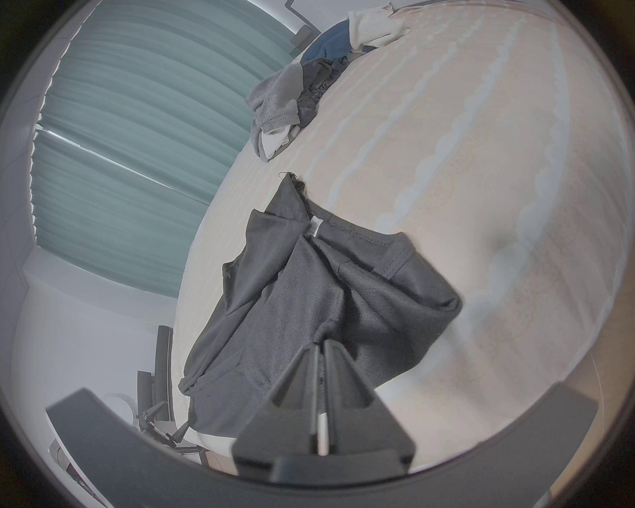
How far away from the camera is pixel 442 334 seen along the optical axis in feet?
0.232

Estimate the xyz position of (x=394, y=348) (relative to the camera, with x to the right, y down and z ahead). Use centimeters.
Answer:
(4.1, 5.0, 8.0)

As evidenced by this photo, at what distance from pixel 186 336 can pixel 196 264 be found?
335 mm

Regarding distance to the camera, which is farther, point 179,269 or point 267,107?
point 179,269

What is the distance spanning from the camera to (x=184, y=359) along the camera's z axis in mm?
479

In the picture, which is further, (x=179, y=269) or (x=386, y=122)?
(x=179, y=269)

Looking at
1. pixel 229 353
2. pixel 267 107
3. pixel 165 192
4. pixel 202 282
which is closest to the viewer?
pixel 229 353

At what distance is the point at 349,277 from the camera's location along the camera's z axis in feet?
0.360

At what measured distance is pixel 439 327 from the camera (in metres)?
0.069

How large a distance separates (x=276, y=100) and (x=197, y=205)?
166.4 centimetres

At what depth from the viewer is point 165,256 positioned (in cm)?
165.2

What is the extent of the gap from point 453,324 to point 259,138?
501 millimetres

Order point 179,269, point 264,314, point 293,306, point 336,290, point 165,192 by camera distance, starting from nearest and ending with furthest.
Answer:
1. point 336,290
2. point 293,306
3. point 264,314
4. point 165,192
5. point 179,269

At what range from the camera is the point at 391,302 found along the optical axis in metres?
0.087

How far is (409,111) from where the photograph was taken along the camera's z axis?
130mm

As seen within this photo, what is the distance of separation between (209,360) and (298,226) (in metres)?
0.303

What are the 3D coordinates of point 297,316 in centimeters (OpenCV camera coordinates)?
(-1.5, 4.8, 12.7)

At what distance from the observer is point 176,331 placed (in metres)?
0.766

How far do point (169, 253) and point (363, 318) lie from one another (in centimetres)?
236.7

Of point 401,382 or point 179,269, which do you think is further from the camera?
point 179,269

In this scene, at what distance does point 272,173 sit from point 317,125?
131mm

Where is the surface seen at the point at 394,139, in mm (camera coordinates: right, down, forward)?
(73, -107, 135)

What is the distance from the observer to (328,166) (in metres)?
0.194
